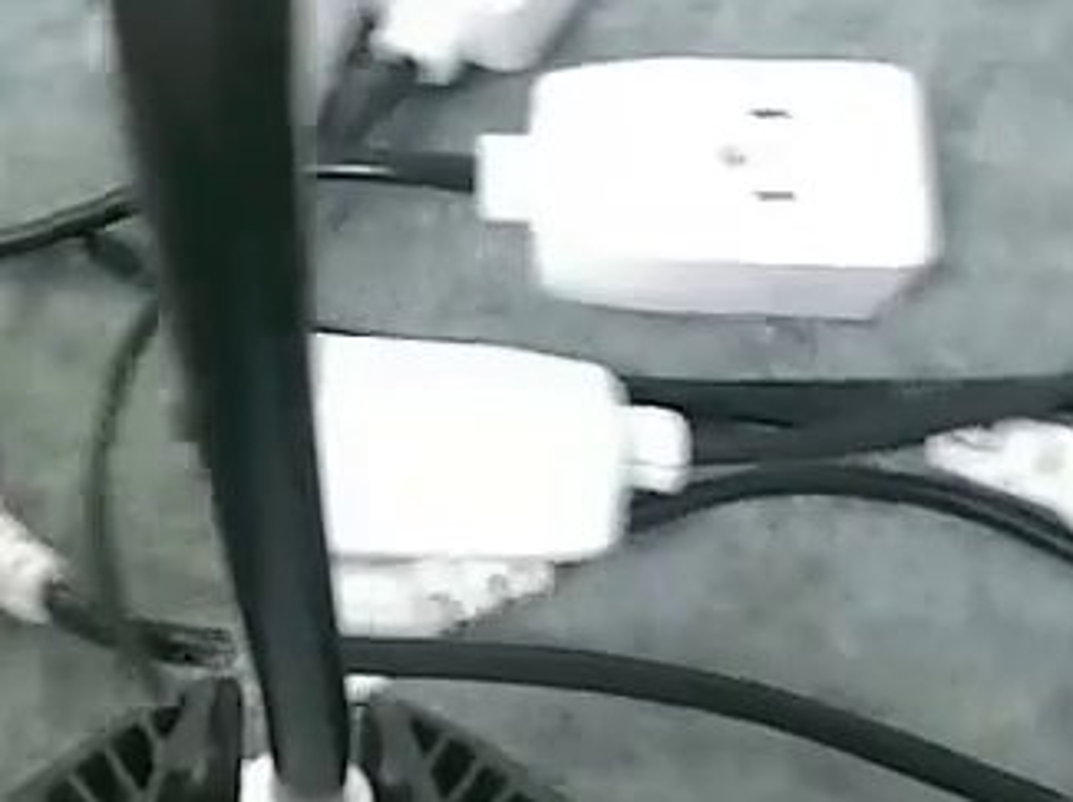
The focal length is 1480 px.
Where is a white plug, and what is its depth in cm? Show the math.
Pixel: (675, 183)
Edge pixels: (480, 189), (935, 189)
Apparent span = 935 - 480 = 455 px
True span: about 5.9 cm
Depth = focal length * true span / apparent span = 1480 * 5.9 / 455 = 19.2 cm
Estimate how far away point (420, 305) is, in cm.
22.0
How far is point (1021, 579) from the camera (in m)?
0.195
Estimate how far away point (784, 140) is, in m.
0.196
